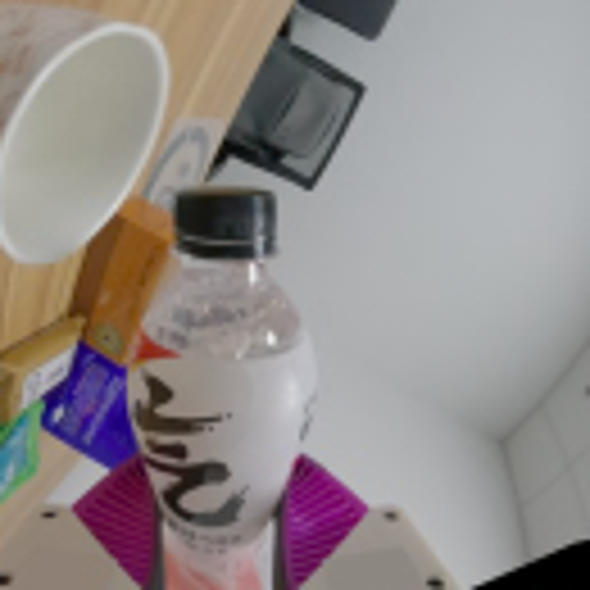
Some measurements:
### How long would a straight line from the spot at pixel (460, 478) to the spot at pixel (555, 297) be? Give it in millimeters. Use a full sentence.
The actual distance between the spot at pixel (460, 478) and the spot at pixel (555, 297) is close to 993 millimeters.

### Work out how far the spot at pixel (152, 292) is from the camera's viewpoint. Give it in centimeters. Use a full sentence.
In this image, the depth of the spot at pixel (152, 292) is roughly 34.4 centimeters.

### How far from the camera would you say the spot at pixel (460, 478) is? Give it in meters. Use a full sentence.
The range from the camera to the spot at pixel (460, 478) is 1.549 meters.

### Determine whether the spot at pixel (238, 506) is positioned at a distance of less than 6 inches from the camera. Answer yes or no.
yes

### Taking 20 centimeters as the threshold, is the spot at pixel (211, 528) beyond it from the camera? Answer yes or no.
no

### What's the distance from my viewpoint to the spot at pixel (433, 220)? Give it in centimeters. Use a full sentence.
Along the camera's viewing axis, the spot at pixel (433, 220) is 160.1 centimeters out.

